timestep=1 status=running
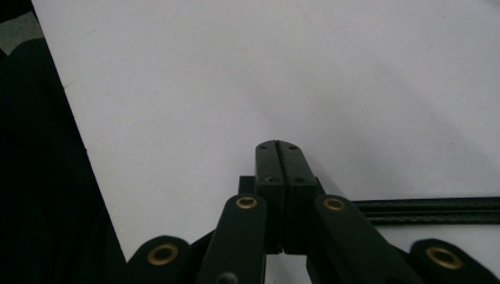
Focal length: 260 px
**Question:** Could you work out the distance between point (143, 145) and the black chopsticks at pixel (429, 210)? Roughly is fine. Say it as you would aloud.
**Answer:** Thirteen centimetres.

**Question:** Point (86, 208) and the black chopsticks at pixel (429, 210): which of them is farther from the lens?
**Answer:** Point (86, 208).

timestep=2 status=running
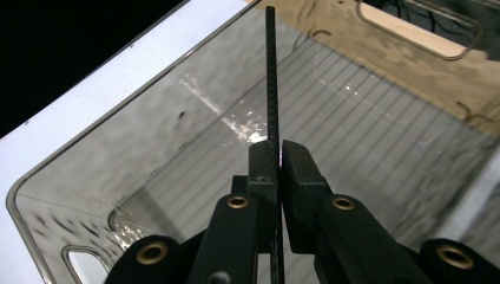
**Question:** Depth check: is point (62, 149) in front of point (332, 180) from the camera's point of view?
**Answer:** Yes.

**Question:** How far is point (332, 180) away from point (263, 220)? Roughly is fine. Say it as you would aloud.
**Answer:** Twelve centimetres.

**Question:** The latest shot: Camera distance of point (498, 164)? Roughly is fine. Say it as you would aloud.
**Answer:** Seventeen centimetres.

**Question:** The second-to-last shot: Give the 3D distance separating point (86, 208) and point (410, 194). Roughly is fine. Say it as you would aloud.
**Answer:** Twenty-five centimetres.

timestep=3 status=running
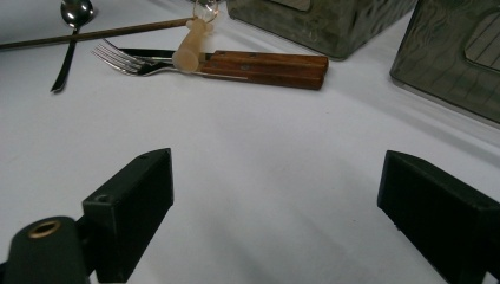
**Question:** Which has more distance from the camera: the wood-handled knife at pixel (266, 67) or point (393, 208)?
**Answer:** The wood-handled knife at pixel (266, 67).

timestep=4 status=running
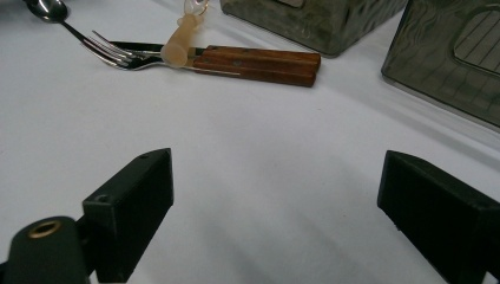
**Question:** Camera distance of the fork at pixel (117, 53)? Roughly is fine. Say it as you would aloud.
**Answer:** Twenty-four centimetres.

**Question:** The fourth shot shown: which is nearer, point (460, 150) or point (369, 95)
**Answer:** Point (460, 150).

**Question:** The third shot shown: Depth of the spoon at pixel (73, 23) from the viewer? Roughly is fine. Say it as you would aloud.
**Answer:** Thirty-one centimetres.

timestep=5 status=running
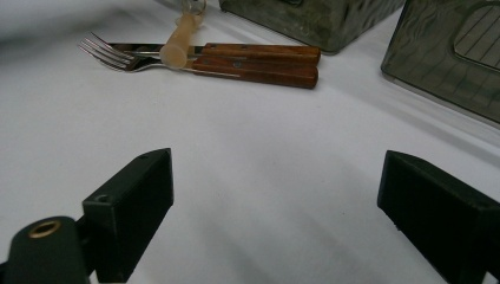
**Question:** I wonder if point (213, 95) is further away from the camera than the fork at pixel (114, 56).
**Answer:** No.

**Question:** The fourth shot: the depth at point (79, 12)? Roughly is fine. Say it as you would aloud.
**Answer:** Thirty-two centimetres.

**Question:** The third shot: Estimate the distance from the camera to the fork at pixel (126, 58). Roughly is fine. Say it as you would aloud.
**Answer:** Twenty-five centimetres.

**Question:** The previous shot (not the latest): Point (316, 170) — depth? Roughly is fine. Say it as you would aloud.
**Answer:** Fifteen centimetres.

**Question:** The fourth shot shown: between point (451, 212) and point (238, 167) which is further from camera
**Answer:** Point (238, 167).

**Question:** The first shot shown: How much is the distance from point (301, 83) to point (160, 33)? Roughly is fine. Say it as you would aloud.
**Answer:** Ten centimetres.

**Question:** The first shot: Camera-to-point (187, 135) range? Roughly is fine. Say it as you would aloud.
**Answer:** Fourteen centimetres.

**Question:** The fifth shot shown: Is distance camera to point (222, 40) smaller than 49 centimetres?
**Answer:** Yes.

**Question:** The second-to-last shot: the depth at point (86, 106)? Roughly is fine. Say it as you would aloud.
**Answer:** Twenty centimetres.

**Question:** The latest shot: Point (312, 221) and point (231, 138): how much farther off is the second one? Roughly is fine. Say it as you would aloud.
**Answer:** Four centimetres.

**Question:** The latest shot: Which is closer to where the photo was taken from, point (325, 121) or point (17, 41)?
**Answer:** Point (325, 121).

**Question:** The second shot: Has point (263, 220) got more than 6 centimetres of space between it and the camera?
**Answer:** Yes.

